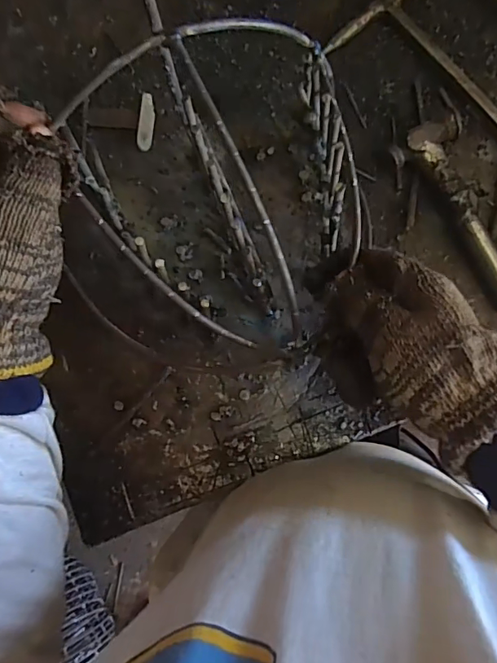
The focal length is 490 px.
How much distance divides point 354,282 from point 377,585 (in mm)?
167

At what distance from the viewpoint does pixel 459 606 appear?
21.2cm

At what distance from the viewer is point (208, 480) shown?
0.387 meters

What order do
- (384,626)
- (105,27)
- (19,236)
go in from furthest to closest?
(105,27), (19,236), (384,626)

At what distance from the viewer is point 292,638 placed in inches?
8.01

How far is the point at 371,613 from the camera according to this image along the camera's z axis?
0.721 ft

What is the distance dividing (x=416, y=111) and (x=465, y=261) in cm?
13.3

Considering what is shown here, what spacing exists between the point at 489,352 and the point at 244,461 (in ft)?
0.660

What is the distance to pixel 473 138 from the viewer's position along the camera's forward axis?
408mm

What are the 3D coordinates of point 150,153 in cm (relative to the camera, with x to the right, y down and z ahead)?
(-8.4, -15.2, 42.0)

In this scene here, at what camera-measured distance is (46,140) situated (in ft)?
0.888

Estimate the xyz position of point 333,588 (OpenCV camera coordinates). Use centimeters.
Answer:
(4.0, 12.1, 23.2)

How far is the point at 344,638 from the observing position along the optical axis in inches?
8.22

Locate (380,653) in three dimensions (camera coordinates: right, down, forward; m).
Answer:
(0.055, 0.133, 0.203)

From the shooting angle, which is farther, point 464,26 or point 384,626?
point 464,26

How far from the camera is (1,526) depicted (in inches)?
10.94

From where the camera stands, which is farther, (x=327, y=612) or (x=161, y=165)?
(x=161, y=165)

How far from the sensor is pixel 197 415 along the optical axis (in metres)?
0.392

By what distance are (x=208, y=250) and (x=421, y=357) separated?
0.208m

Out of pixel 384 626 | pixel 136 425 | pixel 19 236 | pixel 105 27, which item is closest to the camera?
pixel 384 626

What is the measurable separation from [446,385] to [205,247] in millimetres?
227

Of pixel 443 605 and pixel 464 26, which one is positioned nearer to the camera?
pixel 443 605

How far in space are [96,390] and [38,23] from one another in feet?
1.078
